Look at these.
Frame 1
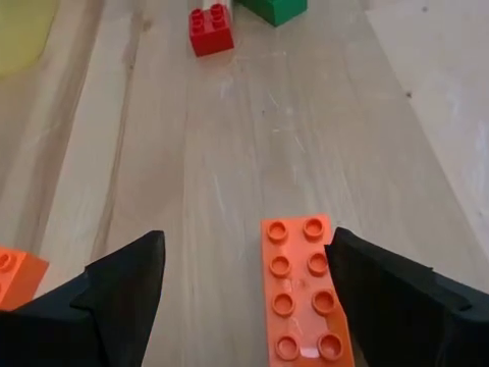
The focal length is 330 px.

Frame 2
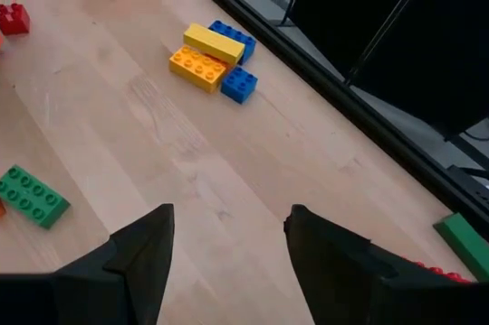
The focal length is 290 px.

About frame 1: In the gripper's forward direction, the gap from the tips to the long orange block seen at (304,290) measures 15 mm.
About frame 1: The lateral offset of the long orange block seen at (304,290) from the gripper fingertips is 25 mm right.
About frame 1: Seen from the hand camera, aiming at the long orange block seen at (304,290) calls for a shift down.
